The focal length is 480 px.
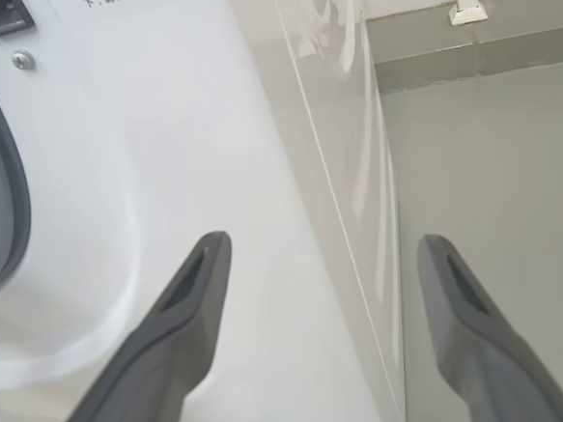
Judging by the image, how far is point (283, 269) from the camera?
225mm

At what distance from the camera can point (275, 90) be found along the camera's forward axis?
0.181 metres

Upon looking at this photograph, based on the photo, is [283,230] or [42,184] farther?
[42,184]

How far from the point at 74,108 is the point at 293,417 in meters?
0.232

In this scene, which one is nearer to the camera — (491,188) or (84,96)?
(84,96)

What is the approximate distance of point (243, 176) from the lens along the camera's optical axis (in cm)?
19.2

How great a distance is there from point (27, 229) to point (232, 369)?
0.141m

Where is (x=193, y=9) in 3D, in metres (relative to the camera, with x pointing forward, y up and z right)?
(0.150, 0.066, -0.028)

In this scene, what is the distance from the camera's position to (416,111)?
85.8cm

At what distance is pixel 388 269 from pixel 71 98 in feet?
1.108

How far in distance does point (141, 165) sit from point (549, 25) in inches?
34.57

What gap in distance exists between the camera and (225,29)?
153 mm

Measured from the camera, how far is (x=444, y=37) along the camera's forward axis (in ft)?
2.824

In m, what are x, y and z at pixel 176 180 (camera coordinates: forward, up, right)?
(0.199, 0.013, -0.043)

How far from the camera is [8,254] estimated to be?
11.20 inches

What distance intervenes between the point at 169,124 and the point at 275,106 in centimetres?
4.1

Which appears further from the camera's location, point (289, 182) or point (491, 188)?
point (491, 188)

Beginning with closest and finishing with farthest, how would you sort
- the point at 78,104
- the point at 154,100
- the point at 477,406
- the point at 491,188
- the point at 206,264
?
the point at 477,406 → the point at 206,264 → the point at 154,100 → the point at 78,104 → the point at 491,188

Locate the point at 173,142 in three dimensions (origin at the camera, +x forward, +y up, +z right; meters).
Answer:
(0.187, 0.027, -0.042)

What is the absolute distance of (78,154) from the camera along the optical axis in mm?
223

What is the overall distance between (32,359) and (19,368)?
1.4 centimetres

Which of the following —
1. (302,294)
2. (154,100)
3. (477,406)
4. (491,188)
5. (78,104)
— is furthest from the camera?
(491,188)

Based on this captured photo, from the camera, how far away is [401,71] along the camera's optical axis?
0.870 metres
